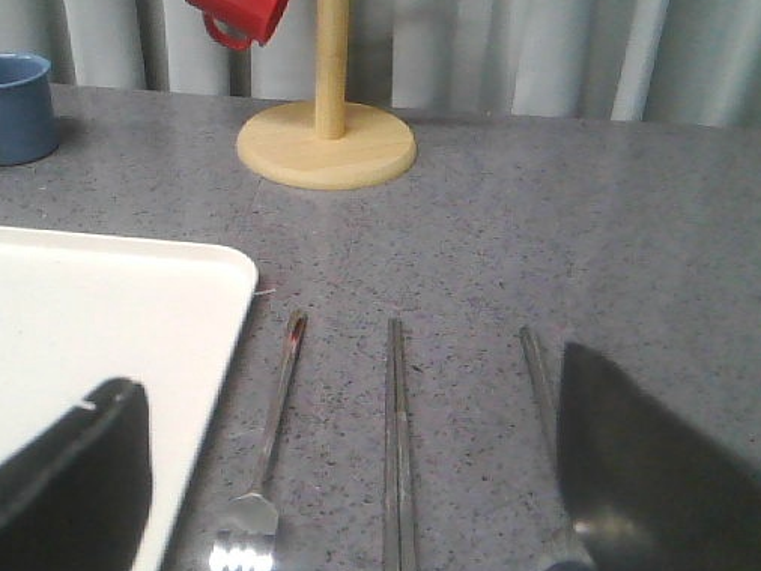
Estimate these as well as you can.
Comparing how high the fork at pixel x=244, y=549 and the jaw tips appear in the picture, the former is lower.
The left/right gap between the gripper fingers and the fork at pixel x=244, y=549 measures 0.044 meters to the left.
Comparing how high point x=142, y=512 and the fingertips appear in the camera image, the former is lower.
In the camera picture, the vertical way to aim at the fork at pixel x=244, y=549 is down.
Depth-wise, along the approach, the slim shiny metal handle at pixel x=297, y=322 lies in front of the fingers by 0.278 meters.
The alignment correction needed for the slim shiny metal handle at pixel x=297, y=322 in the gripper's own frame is 0.032 meters to the left and 0.130 meters down.
